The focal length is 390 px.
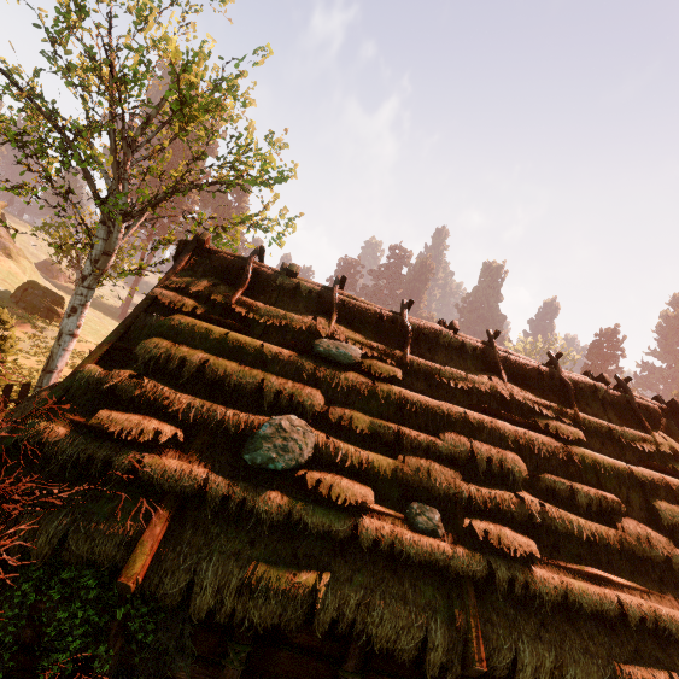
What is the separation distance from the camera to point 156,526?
4.46 metres

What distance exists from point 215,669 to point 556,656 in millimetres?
4261

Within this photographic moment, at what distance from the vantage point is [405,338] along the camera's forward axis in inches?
331

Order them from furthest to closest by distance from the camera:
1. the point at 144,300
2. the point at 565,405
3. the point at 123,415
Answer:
1. the point at 565,405
2. the point at 144,300
3. the point at 123,415

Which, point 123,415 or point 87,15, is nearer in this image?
point 123,415

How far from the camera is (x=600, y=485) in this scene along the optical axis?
7128 mm

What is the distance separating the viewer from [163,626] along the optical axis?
4.70 metres

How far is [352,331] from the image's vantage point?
824 centimetres

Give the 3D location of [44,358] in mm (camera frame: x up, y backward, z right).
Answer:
(-1247, -24274, -18315)

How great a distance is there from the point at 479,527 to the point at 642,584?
2902 mm

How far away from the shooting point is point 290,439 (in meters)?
5.64

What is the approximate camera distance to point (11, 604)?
4.49m

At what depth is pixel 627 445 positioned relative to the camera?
27.0ft

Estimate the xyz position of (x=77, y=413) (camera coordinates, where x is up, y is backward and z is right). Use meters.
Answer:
(-1.01, -5.31, -3.56)

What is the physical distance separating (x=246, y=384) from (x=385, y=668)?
4.32 metres

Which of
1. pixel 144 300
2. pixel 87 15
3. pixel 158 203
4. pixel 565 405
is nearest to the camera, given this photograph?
pixel 144 300

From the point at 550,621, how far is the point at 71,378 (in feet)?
24.5

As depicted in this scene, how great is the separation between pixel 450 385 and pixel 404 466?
2502 mm

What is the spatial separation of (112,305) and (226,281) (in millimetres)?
71774

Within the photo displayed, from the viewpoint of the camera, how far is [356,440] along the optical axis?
20.8 feet

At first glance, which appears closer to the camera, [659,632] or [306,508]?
[306,508]

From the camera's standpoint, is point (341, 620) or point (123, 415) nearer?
point (341, 620)

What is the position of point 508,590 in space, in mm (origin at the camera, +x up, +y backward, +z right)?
(-3481, -5254, 2340)
